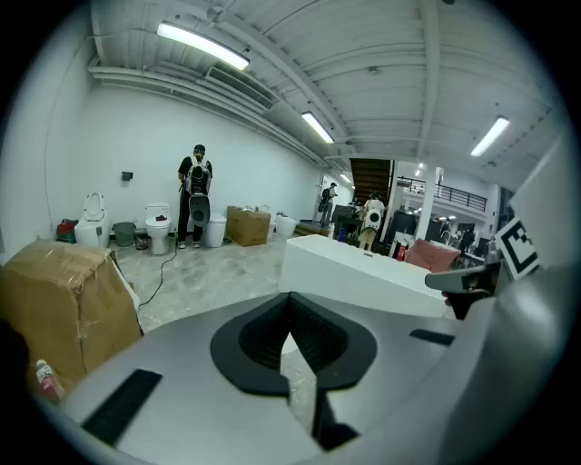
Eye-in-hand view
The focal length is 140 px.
How distant is the surface at (254, 253) from the surface at (378, 206)? Answer in a sentence.
The distance of the surface at (378, 206) from the surface at (254, 253) is about 254 centimetres.

How distant is the surface at (349, 116) from the surface at (284, 211)? Answer in a sentence.
The distance of the surface at (284, 211) from the surface at (349, 116) is about 288 centimetres.

How distant is the surface at (292, 252) from the surface at (315, 119)? Answer in a sentence.
The distance of the surface at (315, 119) from the surface at (292, 252) is about 230 centimetres.

Work out how far the surface at (279, 168) is from the camera's viewpoint. Answer in a sentence.
In camera coordinates, the surface at (279, 168) has a depth of 348 centimetres.

Out of the surface at (378, 206) and the surface at (284, 211), which one is the farther away? Answer in a sentence.
As for the surface at (378, 206) and the surface at (284, 211), the farther away is the surface at (284, 211).

Are the camera and the surface at (315, 119) separated by more than 150 centimetres? Reply YES or NO.
YES

Which of the surface at (292, 252) and the surface at (254, 253) is at the front, depth-wise? Answer in a sentence.
The nearer to the camera, of the surface at (292, 252) and the surface at (254, 253), is the surface at (292, 252).

